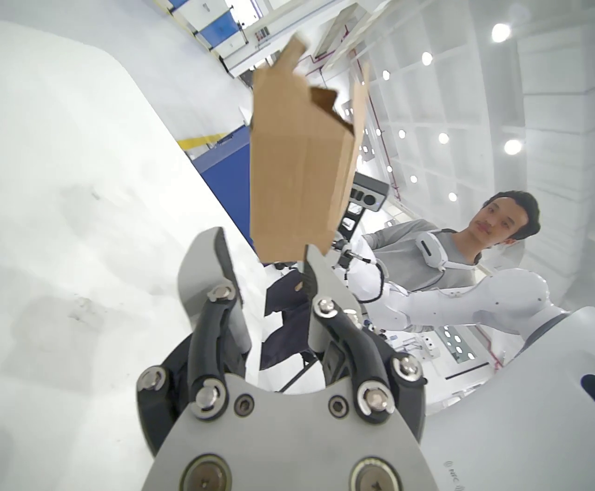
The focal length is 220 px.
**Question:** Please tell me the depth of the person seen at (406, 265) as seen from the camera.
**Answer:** Roughly 0.966 m.

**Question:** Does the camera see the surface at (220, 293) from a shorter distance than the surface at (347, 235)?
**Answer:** Yep.

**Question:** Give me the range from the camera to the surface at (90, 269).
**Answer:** That's 0.210 m.

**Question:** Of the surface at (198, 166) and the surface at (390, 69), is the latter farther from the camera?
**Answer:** Yep.

